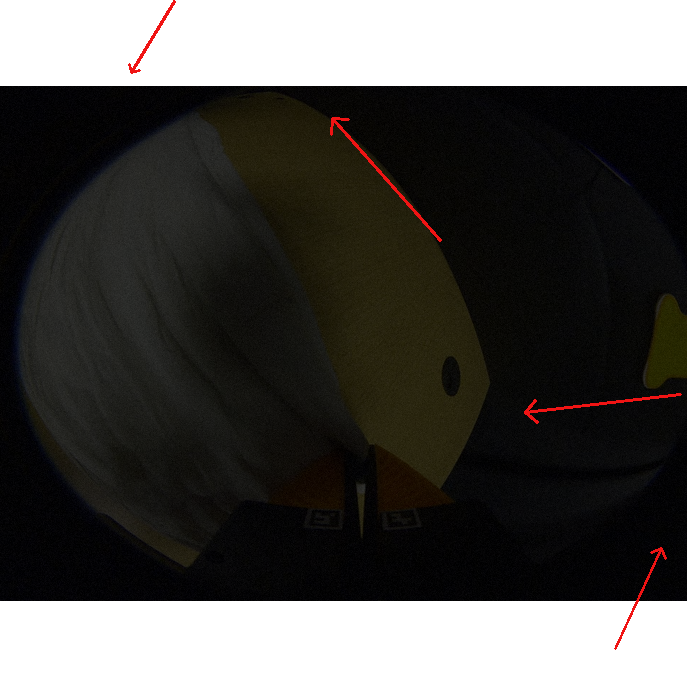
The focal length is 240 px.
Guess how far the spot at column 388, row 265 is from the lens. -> 21.4 cm
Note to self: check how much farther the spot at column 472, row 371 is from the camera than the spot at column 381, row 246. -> 11.1 cm
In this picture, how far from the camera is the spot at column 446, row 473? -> 24.9 cm
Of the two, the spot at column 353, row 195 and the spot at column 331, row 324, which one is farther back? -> the spot at column 353, row 195
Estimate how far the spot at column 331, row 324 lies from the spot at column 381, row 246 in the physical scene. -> 11.9 cm
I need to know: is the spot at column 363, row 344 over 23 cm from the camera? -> no
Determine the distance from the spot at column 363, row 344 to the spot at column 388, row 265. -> 10.1 cm
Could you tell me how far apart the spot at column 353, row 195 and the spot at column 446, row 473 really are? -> 41.6 cm
